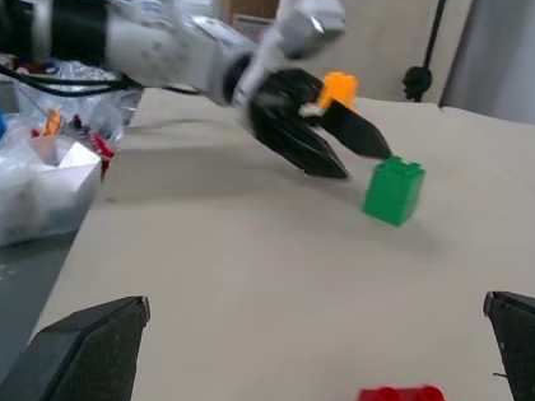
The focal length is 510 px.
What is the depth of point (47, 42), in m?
0.348
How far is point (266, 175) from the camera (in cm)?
41.4
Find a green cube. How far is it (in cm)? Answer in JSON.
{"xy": [390, 201], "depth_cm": 36.8}
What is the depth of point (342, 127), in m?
0.432
